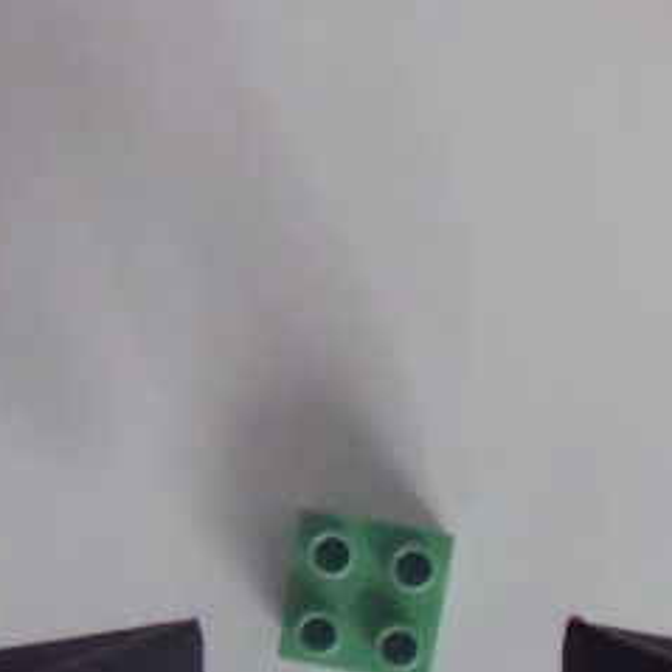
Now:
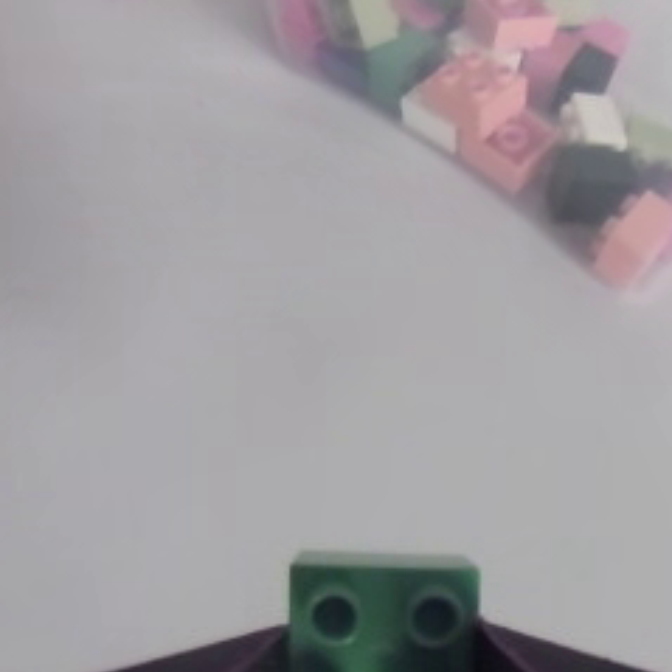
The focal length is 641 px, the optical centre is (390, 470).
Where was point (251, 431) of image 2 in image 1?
[391, 187]
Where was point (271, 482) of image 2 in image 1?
[416, 257]
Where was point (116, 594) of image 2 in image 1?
[161, 404]
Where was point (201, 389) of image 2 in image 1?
[319, 129]
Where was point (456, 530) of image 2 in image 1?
[670, 360]
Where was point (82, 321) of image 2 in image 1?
[155, 48]
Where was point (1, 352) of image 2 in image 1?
[36, 88]
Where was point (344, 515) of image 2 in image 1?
[520, 317]
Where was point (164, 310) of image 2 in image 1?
[272, 36]
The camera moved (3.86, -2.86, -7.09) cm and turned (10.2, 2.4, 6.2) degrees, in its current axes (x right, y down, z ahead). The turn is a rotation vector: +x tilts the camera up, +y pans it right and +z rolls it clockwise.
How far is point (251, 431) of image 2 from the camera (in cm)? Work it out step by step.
Same point in image 1: (391, 187)
Lens distortion: too large to triangulate
Estimated depth ≈ 23.2 cm
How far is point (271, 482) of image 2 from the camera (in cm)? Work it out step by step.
Same point in image 1: (416, 257)
Lens distortion: too large to triangulate
Estimated depth ≈ 22.8 cm
